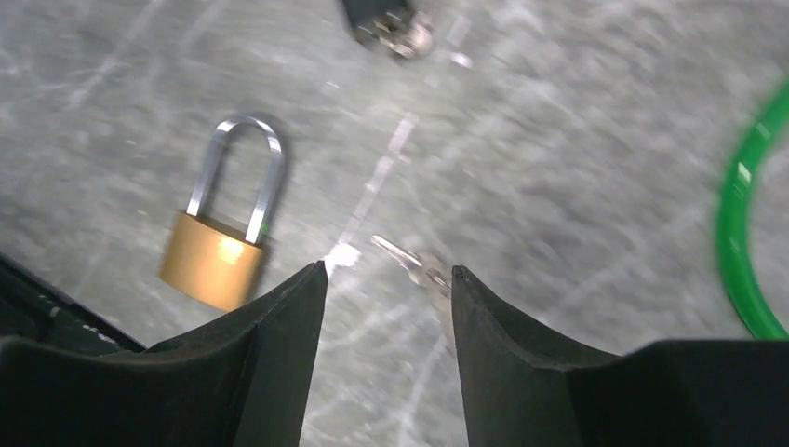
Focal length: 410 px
Query: Which side of the fingers is the steel shackle @ (x=267, y=196) on, and how far over (inches)?
Result: I need to move sideways to line up with the steel shackle @ (x=267, y=196), and the move is 3 inches to the left.
Query: what is distance of the steel shackle @ (x=267, y=196) to the camera
I need it in inches.
Result: In camera coordinates, the steel shackle @ (x=267, y=196) has a depth of 9 inches.
Query: Would you say the padlock @ (x=212, y=260) is left or right of the gripper?
Result: The padlock @ (x=212, y=260) is positioned to the gripper's left.
